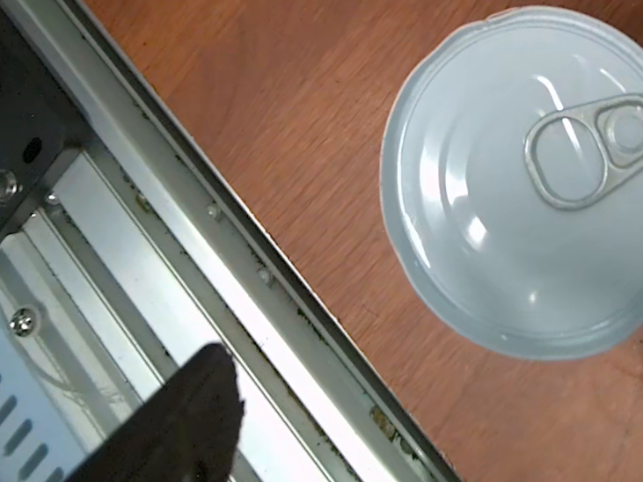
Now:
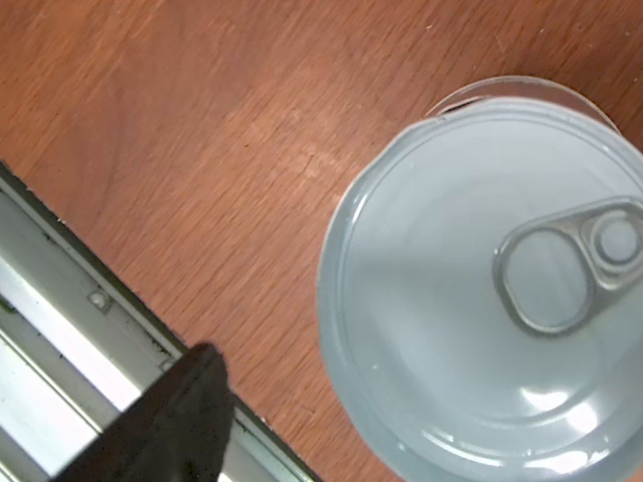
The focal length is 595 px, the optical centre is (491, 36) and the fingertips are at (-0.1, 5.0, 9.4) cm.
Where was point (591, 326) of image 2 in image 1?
[604, 204]
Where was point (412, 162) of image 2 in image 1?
[462, 59]
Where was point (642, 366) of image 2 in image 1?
out of view
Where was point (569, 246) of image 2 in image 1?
[588, 134]
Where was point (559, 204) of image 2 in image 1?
[581, 98]
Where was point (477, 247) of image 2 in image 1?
[511, 130]
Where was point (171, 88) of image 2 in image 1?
[281, 31]
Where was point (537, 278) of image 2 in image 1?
[559, 159]
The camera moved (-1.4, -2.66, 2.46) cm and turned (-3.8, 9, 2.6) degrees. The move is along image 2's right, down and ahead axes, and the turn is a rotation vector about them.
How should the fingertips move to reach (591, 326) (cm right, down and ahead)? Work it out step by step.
Same point in image 1: (604, 204)
Lens distortion: small
Without the rotation = (604, 204) rotated by (3.8, -9, -2.6) degrees = (515, 156)
Shift in y = 156 - 326 = -170 px
Pixels from centre = 156 - 36 = 120 px
Depth = (focal length × move down - pixels from centre × move ahead) / shift = (595 × (-2.66) - 120 × 2.46) / (-170) = (-1582.7 - 295.2) / (-170) = -1877.9 / (-170) = 11.0 cm
Right of the camera ≈ 1.9 cm
Down from the camera ≈ 5.1 cm
From the fingertips = (right, down, depth) - fingertips = (1.9, 5.1, 11.0) - (-0.1, 5.0, 9.4) = (2.0, 0.1, 1.6) cm
If I closed now, would that point be between the fingertips? maybe
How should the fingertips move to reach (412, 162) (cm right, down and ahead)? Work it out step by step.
Same point in image 1: (462, 59)
Lens distortion: small
Without the rotation = (462, 59) rotated by (3.8, -9, -2.6) degrees = (367, 23)
Shift in y = 23 - 162 = -139 px
Pixels from centre = 23 - 36 = -13 px
Depth = (focal length × move down - pixels from centre × move ahead) / shift = (595 × (-2.66) - (-13) × 2.46) / (-139) = (-1582.7 - (-31.98)) / (-139) = -1550.72 / (-139) = 11.2 cm
Right of the camera ≈ -1.5 cm
Down from the camera ≈ 2.2 cm
From the fingertips = (right, down, depth) - fingertips = (-1.5, 2.2, 11.2) - (-0.1, 5.0, 9.4) = (-1.4, -2.8, 1.8) cm
If I closed now, would that point be between the fingertips? no
